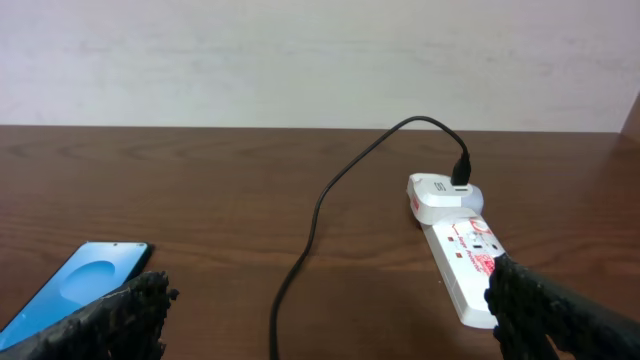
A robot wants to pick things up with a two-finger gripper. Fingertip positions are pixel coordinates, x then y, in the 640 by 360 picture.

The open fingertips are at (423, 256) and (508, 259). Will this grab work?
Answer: Yes

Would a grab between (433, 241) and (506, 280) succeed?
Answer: No

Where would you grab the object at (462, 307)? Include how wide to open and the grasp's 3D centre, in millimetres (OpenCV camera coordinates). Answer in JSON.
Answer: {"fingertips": [[421, 249], [507, 258]], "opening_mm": 85, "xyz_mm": [149, 77, 329]}

